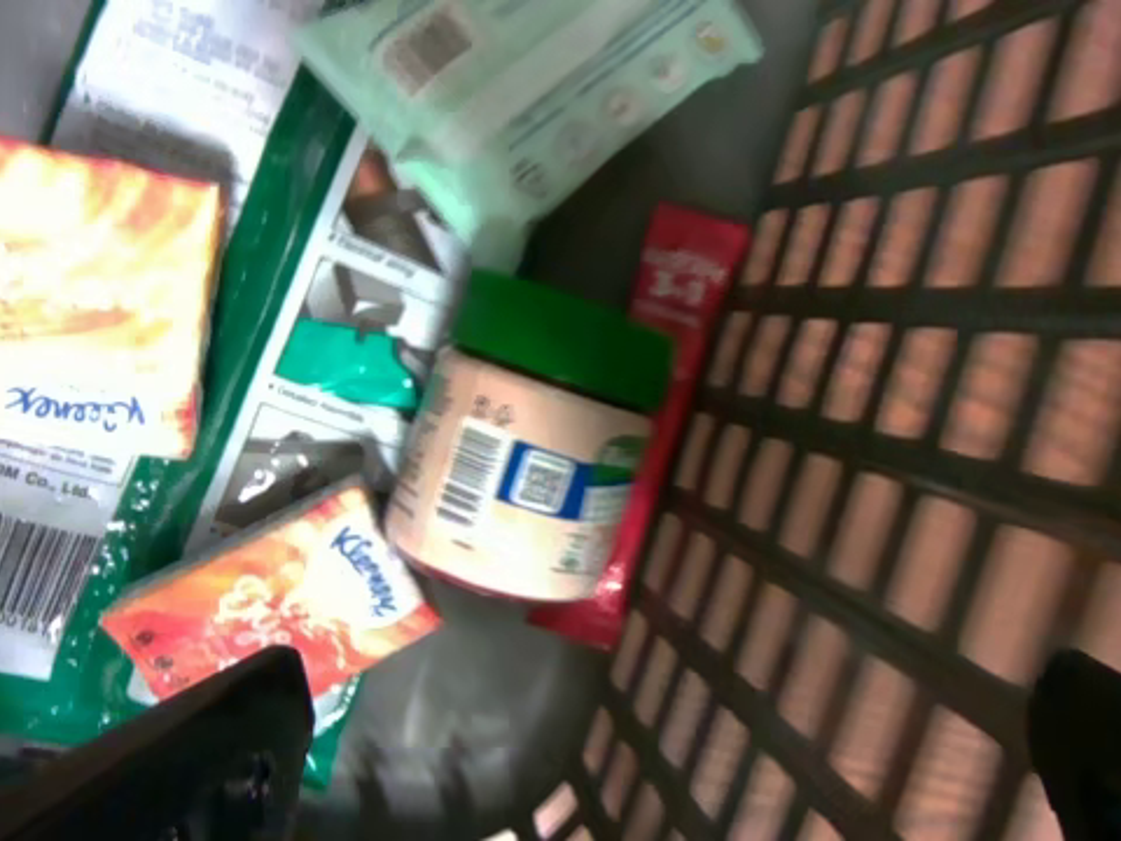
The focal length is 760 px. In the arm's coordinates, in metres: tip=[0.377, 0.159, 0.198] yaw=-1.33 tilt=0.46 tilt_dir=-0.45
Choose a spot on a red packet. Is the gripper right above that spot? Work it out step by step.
Red packet: pixel (697, 244)
Where the gripper would land: (532, 503)
Gap right in the picture ≈ 0.065 m
Gap up in the picture ≈ 0.077 m
Picture right, in the arm's axes = (cos(yaw), sin(yaw)) = (cos(-1.33), sin(-1.33)) = (0.238, -0.971)
Picture up, in the arm's axes = (-sin(yaw), cos(yaw)) = (0.971, 0.238)
Move = gap right × picture right + gap up × picture up = 0.065 × (0.238, -0.971) + 0.077 × (0.971, 0.238) = (0.090, -0.045) m
Target = tip + move = (0.377, 0.159) + (0.090, -0.045) = (0.467, 0.114) m
Length of the move = √(0.090² + (-0.045)²) = 0.101 m
Lined up (within 0.02 m)? 0.101 ≥ 0.02, so no
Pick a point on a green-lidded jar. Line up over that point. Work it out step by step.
Green-lidded jar: pixel (547, 393)
Where the gripper would land: (532, 503)
Gap right in the picture ≈ 0.004 m
Gap up in the picture ≈ 0.029 m
Picture right, in the arm's axes = (cos(yaw), sin(yaw)) = (cos(-1.33), sin(-1.33)) = (0.238, -0.971)
Picture up, in the arm's axes = (-sin(yaw), cos(yaw)) = (0.971, 0.238)
Move = gap right × picture right + gap up × picture up = 0.004 × (0.238, -0.971) + 0.029 × (0.971, 0.238) = (0.029, 0.003) m
Target = tip + move = (0.377, 0.159) + (0.029, 0.003) = (0.406, 0.162) m
Length of the move = √(0.029² + 0.003²) = 0.029 m
Lined up before moving (within 0.02 m)? 0.029 ≥ 0.02, so no
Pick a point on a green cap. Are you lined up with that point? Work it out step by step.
Green cap: pixel (531, 328)
Where the gripper would land: (532, 503)
Gap right in the picture ≈ 0.000 m
Gap up in the picture ≈ 0.046 m
Picture right, in the arm's axes = (cos(yaw), sin(yaw)) = (cos(-1.33), sin(-1.33)) = (0.238, -0.971)
Picture up, in the arm's axes = (-sin(yaw), cos(yaw)) = (0.971, 0.238)
Move = gap right × picture right + gap up × picture up = 0.000 × (0.238, -0.971) + 0.046 × (0.971, 0.238) = (0.045, 0.011) m
Target = tip + move = (0.377, 0.159) + (0.045, 0.011) = (0.422, 0.170) m
Length of the move = √(0.045² + 0.011²) = 0.046 m
Lined up (within 0.02 m)? 0.046 ≥ 0.02, so no
